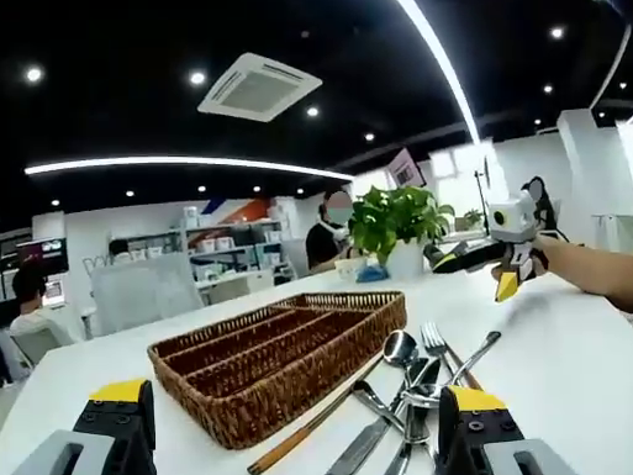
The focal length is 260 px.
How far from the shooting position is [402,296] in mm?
393

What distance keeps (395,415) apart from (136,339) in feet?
2.257

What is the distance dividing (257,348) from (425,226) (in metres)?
0.655

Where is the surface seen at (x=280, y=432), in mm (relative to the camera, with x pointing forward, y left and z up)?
(174, 28, -163)

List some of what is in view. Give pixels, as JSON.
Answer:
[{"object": "wicker tray", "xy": [280, 360]}]

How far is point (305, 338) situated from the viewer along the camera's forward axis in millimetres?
332

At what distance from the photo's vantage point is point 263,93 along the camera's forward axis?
2059 millimetres

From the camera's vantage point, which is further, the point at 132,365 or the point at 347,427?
the point at 132,365

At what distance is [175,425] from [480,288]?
23.34 inches

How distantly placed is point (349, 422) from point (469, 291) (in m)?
0.426

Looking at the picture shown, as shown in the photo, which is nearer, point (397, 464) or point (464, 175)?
point (397, 464)

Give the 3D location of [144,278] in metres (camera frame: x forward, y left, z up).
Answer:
(0.863, 0.677, -0.150)

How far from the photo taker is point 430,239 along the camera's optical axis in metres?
0.831

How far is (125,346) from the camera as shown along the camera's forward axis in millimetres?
490

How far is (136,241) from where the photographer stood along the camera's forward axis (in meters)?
3.277

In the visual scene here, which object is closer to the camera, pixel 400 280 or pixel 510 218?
pixel 510 218

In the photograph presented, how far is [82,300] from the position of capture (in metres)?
2.529

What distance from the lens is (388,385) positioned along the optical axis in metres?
0.226
